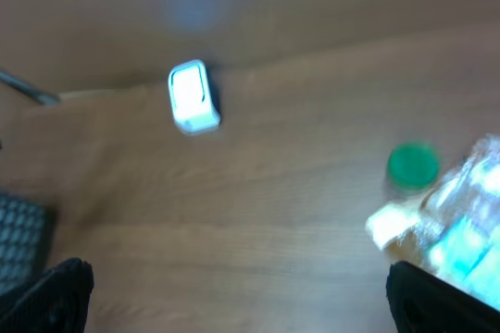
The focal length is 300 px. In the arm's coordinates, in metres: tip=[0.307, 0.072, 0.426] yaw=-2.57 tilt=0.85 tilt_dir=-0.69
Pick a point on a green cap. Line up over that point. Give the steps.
Green cap: at (413, 161)
Going straight down, the gripper lands at: (338, 280)
Offset right in the picture ≈ 0.123 m
Offset up in the picture ≈ 0.154 m
Picture right, in the arm's axes = (cos(yaw), sin(yaw)) = (cos(-2.57), sin(-2.57)) = (-0.841, -0.541)
Picture up, in the arm's axes = (-sin(yaw), cos(yaw)) = (0.541, -0.841)
Move = offset right * picture right + offset up * picture up = 0.123 * (-0.841, -0.541) + 0.154 * (0.541, -0.841) = (-0.020, -0.196) m
Target = tip + move = (0.307, 0.072) + (-0.020, -0.196) = (0.287, -0.124) m
Length of the move = sqrt((-0.020)^2 + (-0.196)^2) = 0.197 m
Lined up to begin with (within 0.02 m)? 0.197 >= 0.02, so no
